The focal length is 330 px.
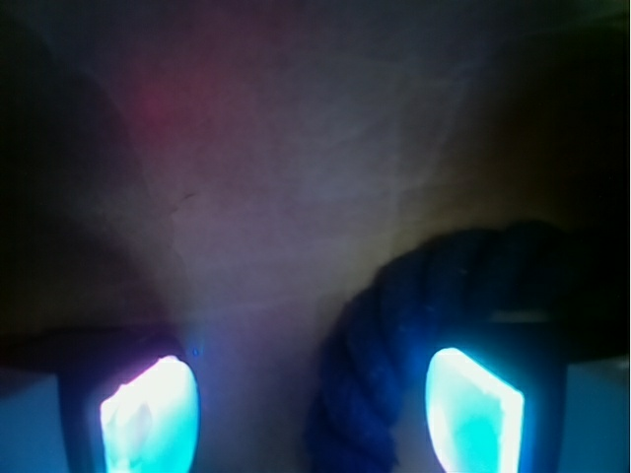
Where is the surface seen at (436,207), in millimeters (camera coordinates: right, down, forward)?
(32, -8, 75)

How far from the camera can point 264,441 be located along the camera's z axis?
75 millimetres

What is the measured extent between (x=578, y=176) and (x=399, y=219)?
0.04m

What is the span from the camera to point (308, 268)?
7.7 cm

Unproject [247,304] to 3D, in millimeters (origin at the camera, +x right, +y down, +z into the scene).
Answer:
(-12, 15, 77)

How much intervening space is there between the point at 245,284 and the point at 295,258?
0.044ft

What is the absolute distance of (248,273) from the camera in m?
0.08

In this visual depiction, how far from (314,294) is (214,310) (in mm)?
24

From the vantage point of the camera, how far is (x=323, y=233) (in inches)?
3.02

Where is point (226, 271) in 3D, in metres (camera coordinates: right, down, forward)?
(-0.017, 0.007, 0.077)

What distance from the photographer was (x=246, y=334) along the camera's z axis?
0.08 metres

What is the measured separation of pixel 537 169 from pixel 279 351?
0.241ft

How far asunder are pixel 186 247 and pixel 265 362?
0.03 metres

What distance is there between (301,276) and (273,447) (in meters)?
0.04

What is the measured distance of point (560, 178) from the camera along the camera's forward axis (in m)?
0.07

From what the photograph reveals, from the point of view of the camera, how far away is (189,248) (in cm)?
7.6

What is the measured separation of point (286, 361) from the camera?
7.7 cm

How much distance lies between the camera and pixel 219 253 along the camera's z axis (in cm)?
7.6
